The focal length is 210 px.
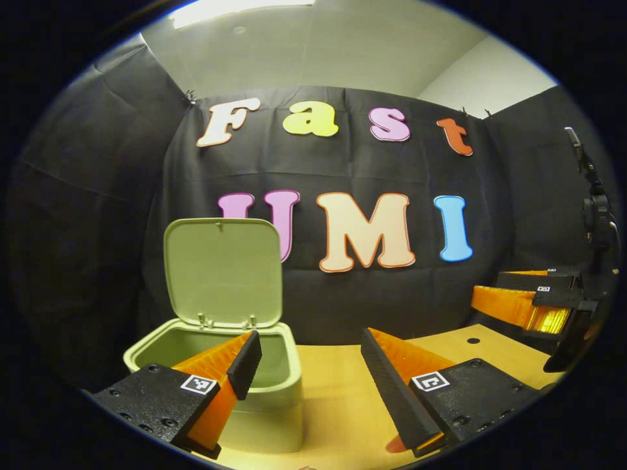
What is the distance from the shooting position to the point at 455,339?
537 millimetres

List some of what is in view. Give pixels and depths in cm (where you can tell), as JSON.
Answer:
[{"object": "pale green bin", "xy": [270, 407]}, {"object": "wooden table", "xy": [332, 391], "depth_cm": 36.5}]

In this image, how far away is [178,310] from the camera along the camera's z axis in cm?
27.3

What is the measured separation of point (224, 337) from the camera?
0.917ft

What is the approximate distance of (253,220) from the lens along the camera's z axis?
29.0cm

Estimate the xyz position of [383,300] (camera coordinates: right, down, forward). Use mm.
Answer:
(244, 260, 668)

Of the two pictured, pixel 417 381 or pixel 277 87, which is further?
pixel 277 87

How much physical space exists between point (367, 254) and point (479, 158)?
0.740 meters

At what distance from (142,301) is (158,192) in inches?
20.64

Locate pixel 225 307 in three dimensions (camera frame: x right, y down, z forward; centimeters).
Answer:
(-13.8, 12.9, 29.0)

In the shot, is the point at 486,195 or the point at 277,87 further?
the point at 277,87

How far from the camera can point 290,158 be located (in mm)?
728

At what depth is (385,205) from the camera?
0.703m

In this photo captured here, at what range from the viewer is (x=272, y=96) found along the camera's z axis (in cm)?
77.5

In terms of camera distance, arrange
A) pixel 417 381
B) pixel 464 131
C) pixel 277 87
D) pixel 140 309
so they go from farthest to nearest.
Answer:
pixel 277 87 > pixel 464 131 > pixel 140 309 > pixel 417 381

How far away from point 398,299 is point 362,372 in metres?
0.323

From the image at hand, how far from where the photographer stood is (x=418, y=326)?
0.656 metres

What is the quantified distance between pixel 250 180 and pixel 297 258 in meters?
0.366
